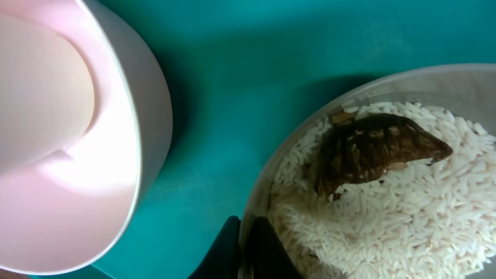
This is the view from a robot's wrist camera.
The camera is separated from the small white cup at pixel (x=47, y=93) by 9.5 centimetres.
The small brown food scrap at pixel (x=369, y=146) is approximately 2.2 centimetres in width.
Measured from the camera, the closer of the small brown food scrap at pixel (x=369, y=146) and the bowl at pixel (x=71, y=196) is the small brown food scrap.
